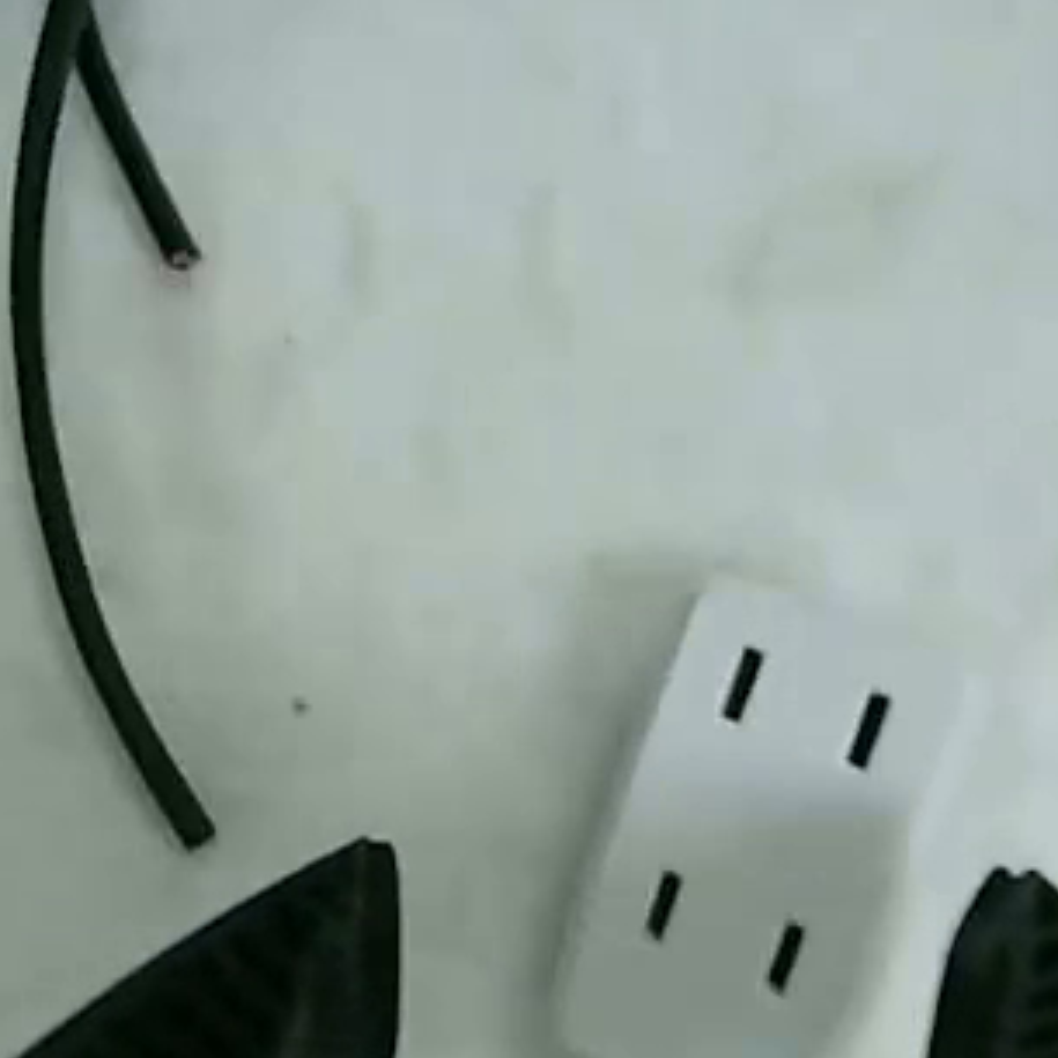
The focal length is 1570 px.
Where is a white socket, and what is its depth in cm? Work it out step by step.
Position in the image: (761, 879)
Endpoints: (608, 833), (884, 938)
Apparent size = sqrt((884 - 608)**2 + (938 - 833)**2) = 295 px
Actual size ~ 2.6 cm
Distance from the camera = focal length * actual size / apparent size = 1570 * 2.6 / 295 = 13.8 cm
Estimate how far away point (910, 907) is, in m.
0.162
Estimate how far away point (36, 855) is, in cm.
19.6
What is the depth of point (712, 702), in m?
0.145
